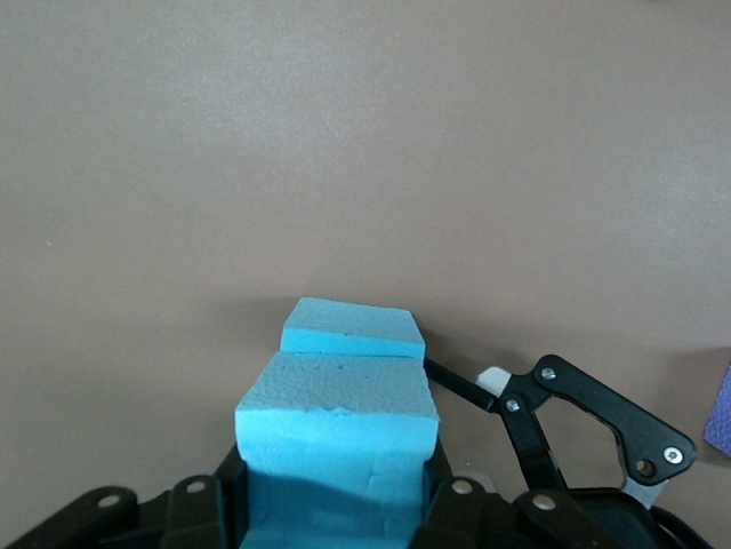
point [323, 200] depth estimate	0.23 m
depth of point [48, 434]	0.25 m
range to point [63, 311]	0.23 m
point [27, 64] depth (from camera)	0.21 m
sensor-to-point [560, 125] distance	0.23 m
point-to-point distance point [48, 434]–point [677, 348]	0.36 m
